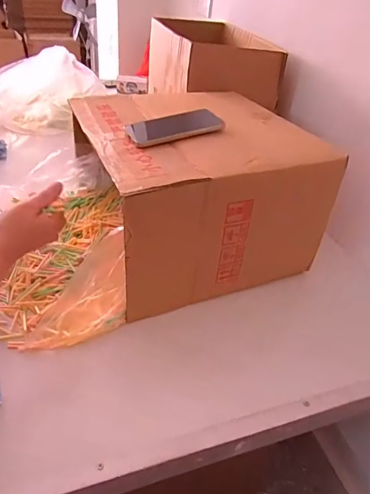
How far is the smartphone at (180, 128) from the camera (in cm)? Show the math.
Edge pixels: (130, 139), (221, 118)
Actual span parallel to the image plane ~ 16.1 cm
Span in the image = sqrt((221 - 130)**2 + (139 - 118)**2) = 93 px
Focal length ~ 380 px
Distance from the camera = focal length * actual span / span in the image = 380 * 16.1 / 93 = 65.8 cm
